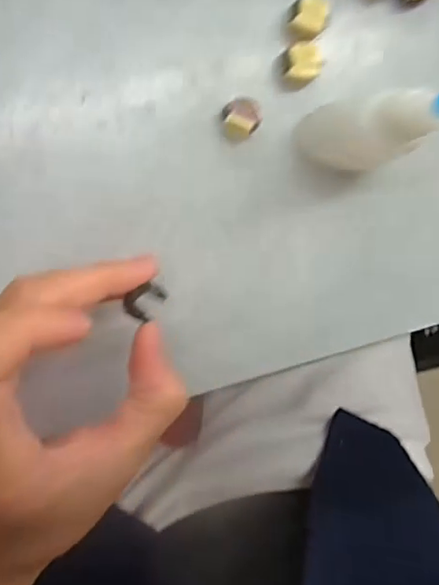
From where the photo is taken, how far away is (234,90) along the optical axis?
21.2 cm

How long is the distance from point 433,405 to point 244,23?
1199 mm

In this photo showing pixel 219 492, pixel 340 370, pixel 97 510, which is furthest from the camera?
pixel 340 370

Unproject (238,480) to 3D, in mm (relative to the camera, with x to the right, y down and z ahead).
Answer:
(12, 132, 392)

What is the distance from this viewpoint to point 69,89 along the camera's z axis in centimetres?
19.8

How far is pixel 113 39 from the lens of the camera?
199 mm

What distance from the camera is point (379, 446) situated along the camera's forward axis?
41.9 cm

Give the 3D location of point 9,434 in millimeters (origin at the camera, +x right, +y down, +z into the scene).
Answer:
(-55, 36, 134)

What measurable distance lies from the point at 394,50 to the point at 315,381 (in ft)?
0.879

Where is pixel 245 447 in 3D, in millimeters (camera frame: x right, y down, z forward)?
(17, 114, 408)

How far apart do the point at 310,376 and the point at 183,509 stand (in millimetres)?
138

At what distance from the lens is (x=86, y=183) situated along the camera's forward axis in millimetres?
206

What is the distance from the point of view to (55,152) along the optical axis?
0.200 meters

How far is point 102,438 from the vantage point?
0.578ft

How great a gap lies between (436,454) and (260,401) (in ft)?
3.135

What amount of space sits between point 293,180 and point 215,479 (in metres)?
0.254

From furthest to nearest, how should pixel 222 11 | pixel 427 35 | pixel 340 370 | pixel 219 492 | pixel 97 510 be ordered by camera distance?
pixel 340 370, pixel 219 492, pixel 427 35, pixel 222 11, pixel 97 510

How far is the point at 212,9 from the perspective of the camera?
8.15 inches

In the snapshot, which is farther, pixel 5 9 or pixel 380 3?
pixel 380 3

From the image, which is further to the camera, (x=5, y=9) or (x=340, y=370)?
(x=340, y=370)

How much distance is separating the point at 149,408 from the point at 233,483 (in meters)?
0.234

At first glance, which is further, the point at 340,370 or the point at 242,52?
the point at 340,370

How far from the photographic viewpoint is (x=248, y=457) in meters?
0.402
